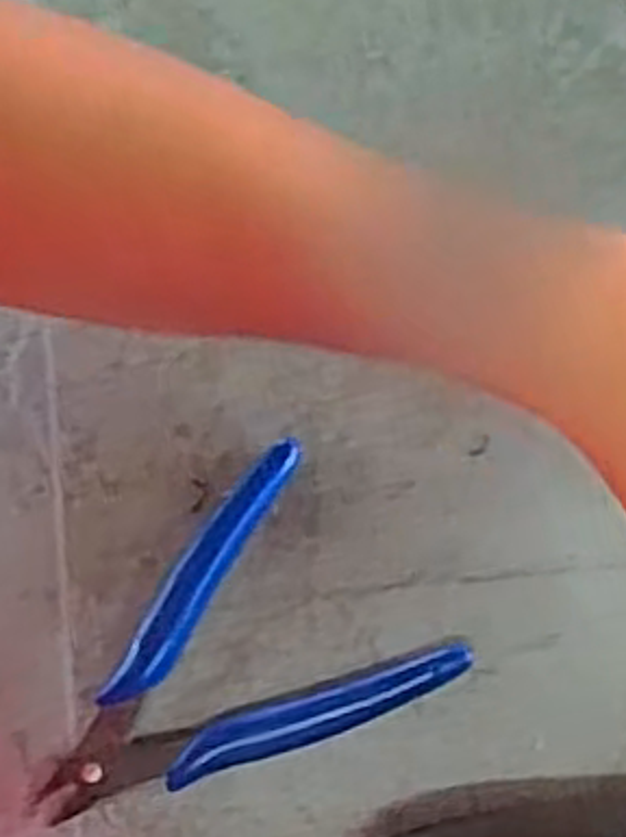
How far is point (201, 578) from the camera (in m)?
0.364
